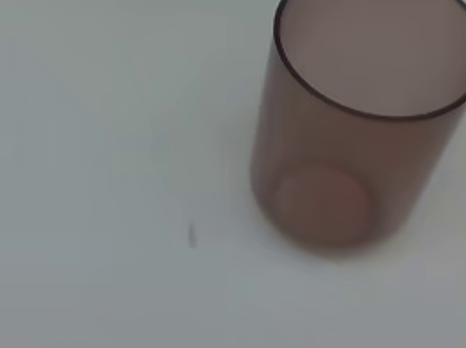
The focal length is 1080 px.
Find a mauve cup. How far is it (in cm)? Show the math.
Position in the image: (381, 52)
Opposite edges: (263, 91), (455, 121)
Apparent size = sqrt((455 - 263)**2 + (121 - 91)**2) = 194 px
Actual size ~ 6.4 cm
Depth = focal length * actual size / apparent size = 1080 * 6.4 / 194 = 35.6 cm
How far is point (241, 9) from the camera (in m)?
0.487
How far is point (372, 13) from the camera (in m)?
0.378
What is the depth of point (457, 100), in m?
0.331
